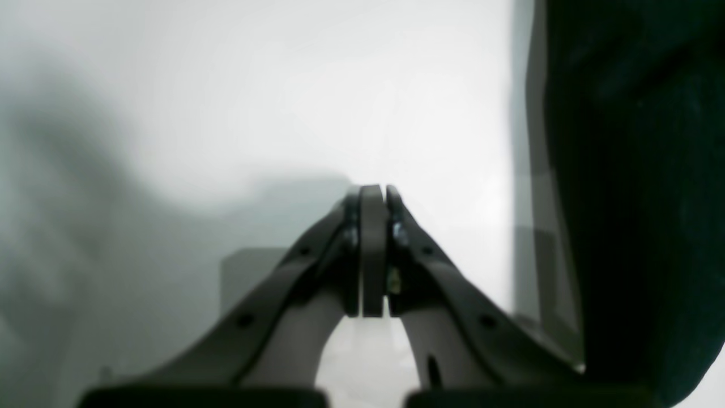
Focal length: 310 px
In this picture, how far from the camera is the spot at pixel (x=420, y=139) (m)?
approximately 0.124 meters
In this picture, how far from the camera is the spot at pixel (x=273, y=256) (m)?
approximately 0.133 meters
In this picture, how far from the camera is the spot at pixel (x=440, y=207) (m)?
approximately 0.125 meters
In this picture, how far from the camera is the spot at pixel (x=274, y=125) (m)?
approximately 0.128 meters
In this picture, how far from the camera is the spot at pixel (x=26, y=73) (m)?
approximately 0.132 meters
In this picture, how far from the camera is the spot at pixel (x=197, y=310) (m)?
approximately 0.137 meters
